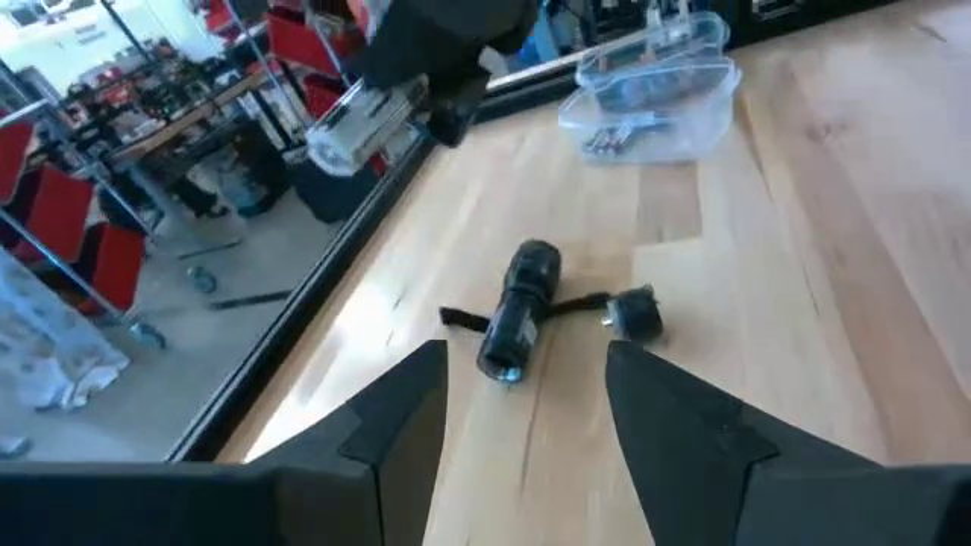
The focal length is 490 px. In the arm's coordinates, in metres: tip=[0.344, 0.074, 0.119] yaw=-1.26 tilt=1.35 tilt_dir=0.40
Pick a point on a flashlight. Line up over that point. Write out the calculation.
Flashlight: at (518, 308)
Spot straight below the gripper: below the picture
Error right in the picture ≈ -0.030 m
Error up in the picture ≈ 0.140 m
Picture right, in the arm's axes = (cos(yaw), sin(yaw)) = (cos(-1.26), sin(-1.26)) = (0.306, -0.952)
Picture up, in the arm's axes = (-sin(yaw), cos(yaw)) = (0.952, 0.306)
Move = error right × picture right + error up × picture up = -0.030 × (0.306, -0.952) + 0.140 × (0.952, 0.306) = (0.124, 0.071) m
New position = tip + move = (0.344, 0.074) + (0.124, 0.071) = (0.468, 0.145) m
Distance to move = √(0.124² + 0.071²) = 0.143 m
Already lined up (within 0.02 m)? 0.143 ≥ 0.02, so no
